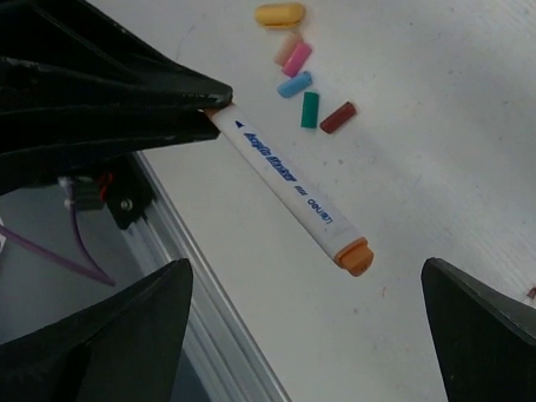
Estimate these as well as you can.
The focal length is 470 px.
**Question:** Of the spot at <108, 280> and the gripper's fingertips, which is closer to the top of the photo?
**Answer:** The gripper's fingertips are closer to the top edge than the spot at <108, 280>.

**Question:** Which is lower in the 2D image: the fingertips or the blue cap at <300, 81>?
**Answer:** In the 2D image, the fingertips appear lower than the blue cap at <300, 81>.

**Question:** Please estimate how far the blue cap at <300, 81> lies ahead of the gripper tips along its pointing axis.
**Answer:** 23.5 centimetres from the fingertips.

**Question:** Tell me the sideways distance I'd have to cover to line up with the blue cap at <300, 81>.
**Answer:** Estimate: 0.8 centimetres left.

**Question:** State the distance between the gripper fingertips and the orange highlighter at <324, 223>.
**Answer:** I'd put it at 0.9 centimetres.

